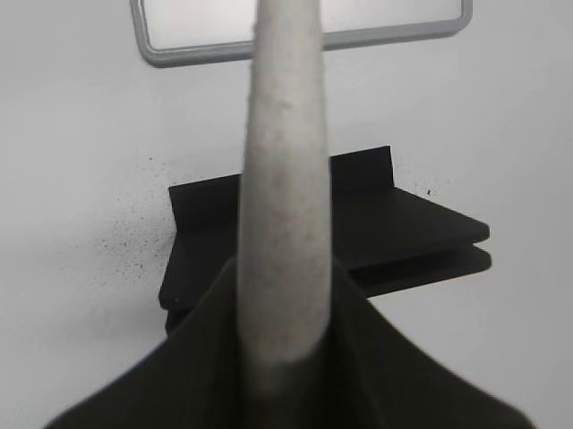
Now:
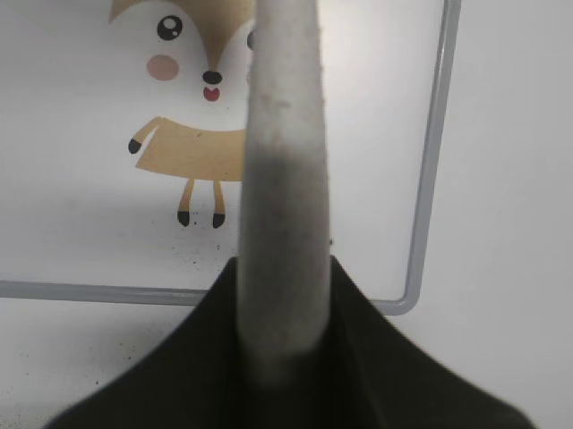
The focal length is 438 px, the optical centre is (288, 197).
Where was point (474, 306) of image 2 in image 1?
[510, 21]
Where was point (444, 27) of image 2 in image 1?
out of view
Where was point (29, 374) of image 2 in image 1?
[206, 127]
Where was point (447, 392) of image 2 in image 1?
on the gripper
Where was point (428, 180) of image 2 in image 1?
out of view
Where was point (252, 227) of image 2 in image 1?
moved
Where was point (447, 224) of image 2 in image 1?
out of view
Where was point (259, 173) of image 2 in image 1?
moved
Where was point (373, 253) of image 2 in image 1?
out of view
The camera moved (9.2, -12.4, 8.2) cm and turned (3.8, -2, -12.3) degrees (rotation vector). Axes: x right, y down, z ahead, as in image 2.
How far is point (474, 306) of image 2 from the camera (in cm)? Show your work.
Same point in image 1: (510, 21)
Lens distortion: small
With the camera's turn undone = (510, 21) rotated by (-3.8, 2, 12.3) degrees = (554, 103)
Shift in y = 103 − 306 = -203 px
Pixels from centre = 103 − 197 = -94 px
Depth = (focal length × move down − pixels from centre × move ahead) ÷ shift = (438 × (-12.4) − (-94) × 8.2) ÷ (-203) = (-5431.2 − (-770.8)) ÷ (-203) = -4660.4 ÷ (-203) = 23.0 cm
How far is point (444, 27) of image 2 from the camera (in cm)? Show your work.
Same point in image 1: out of view, so can't triangulate
Depth ≈ 20.4 cm
